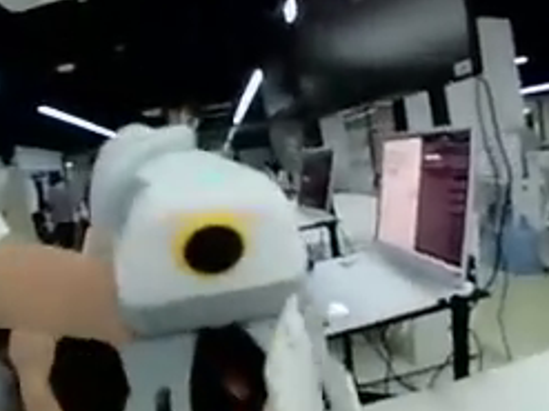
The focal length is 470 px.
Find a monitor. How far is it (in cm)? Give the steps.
Location: (425, 178)
Endpoints: (421, 256), (429, 132)
Apparent size = sqrt((429 - 421)^2 + (256 - 132)^2) = 124 px
True size: about 21.3 cm
Depth = focal length * true size / apparent size = 470 * 21.3 / 124 = 80.7 cm
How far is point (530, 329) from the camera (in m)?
2.401
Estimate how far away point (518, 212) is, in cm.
358.8
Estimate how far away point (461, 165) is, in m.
0.660
